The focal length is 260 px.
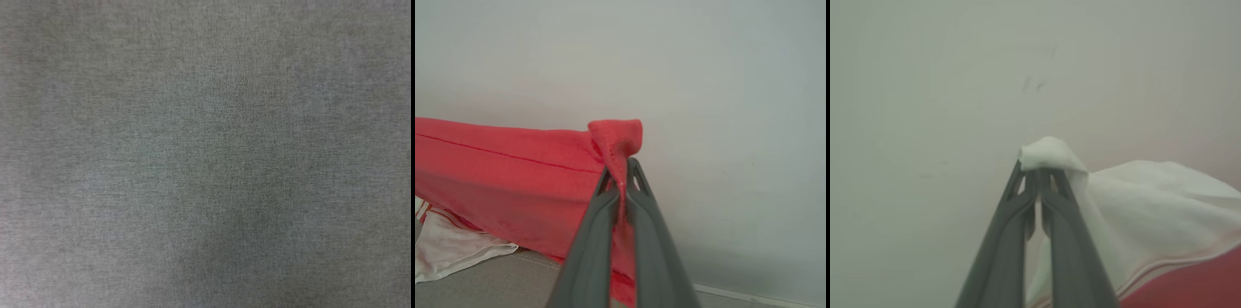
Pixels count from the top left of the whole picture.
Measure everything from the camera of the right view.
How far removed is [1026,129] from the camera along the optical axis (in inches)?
10.54

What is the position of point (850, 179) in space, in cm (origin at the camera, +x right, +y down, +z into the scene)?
(-20.4, 2.8, 29.7)

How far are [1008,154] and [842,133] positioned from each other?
17.0 centimetres

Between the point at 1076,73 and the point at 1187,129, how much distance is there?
0.428 ft

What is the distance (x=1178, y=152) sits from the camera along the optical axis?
0.903 ft

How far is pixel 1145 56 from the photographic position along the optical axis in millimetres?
235

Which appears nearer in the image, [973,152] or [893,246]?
[973,152]

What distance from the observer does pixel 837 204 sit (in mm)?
312

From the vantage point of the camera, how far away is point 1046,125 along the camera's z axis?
265 mm

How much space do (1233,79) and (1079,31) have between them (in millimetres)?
160

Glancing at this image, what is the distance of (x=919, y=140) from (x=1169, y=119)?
25.6cm

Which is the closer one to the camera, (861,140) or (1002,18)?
(1002,18)

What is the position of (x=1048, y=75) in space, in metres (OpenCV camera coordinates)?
(0.012, -0.075, 0.245)

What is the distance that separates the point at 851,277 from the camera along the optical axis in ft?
1.180

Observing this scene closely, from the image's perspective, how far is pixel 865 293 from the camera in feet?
1.210

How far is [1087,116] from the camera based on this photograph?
0.855 feet

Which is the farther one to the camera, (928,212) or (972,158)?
(928,212)

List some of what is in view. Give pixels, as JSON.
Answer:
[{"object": "white sleeve", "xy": [1153, 196]}]
